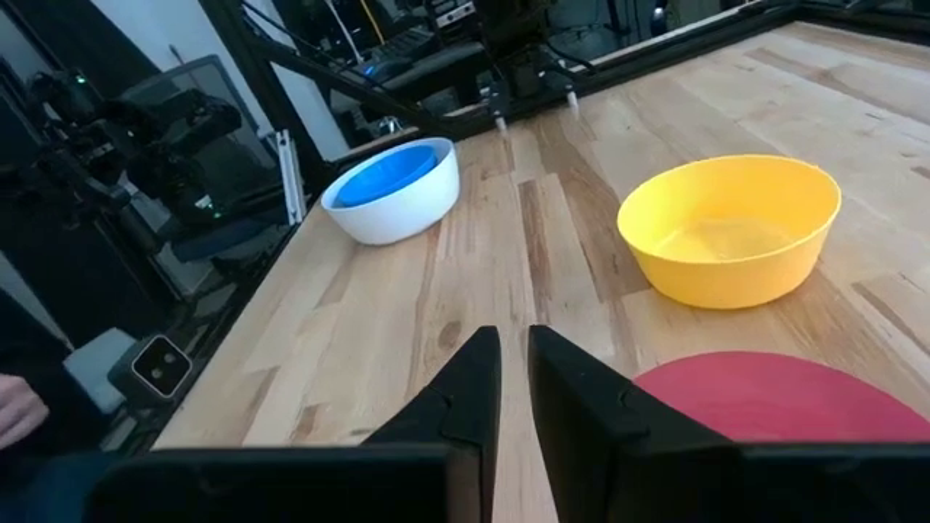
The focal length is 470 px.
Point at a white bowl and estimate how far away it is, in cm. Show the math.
Pixel: (381, 214)
Edges: (337, 224), (458, 163)
Apparent span = √((458 − 337)² + (224 − 163)²) = 136 px
True span ≈ 14.6 cm
Distance from the camera = focal length × true span ÷ apparent span = 470 × 14.6 ÷ 136 = 50.5 cm
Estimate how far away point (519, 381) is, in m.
0.29
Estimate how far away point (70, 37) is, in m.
2.18
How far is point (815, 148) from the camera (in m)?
0.38
